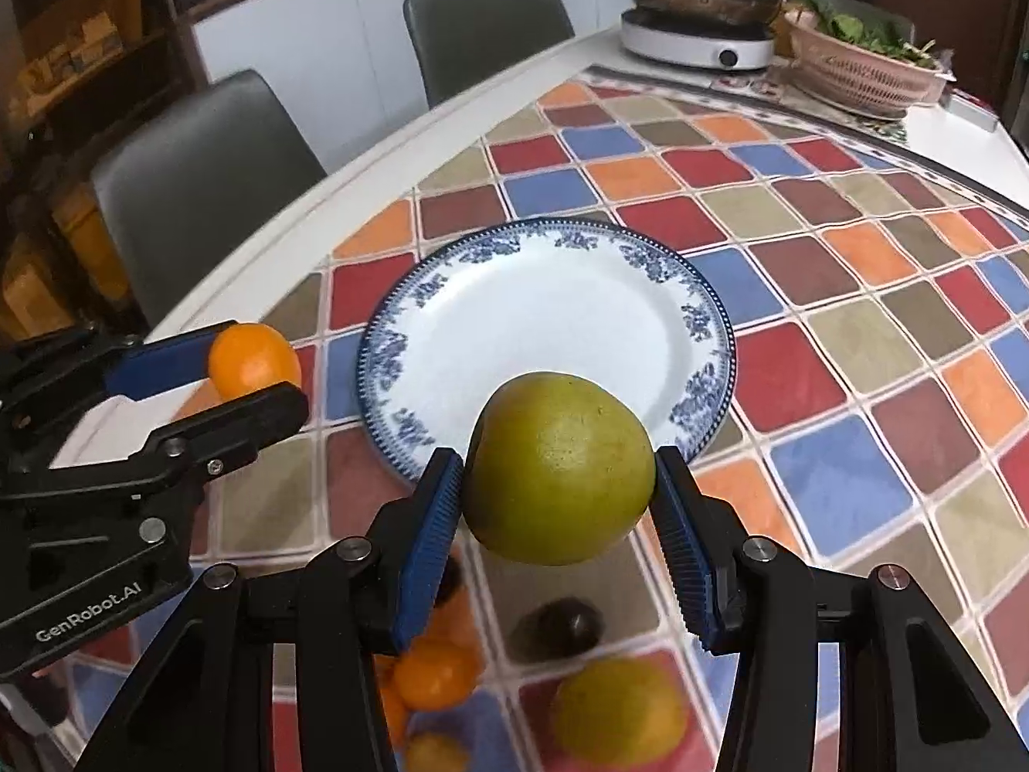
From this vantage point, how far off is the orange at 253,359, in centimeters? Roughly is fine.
13 cm.
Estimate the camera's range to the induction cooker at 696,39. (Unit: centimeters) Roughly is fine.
54 cm.
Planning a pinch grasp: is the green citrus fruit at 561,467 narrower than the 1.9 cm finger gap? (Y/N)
N.
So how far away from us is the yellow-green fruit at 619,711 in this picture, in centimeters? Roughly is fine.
12 cm.
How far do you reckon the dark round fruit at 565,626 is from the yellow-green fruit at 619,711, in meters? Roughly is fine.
0.05 m.
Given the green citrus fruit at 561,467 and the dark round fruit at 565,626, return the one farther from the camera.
The dark round fruit.
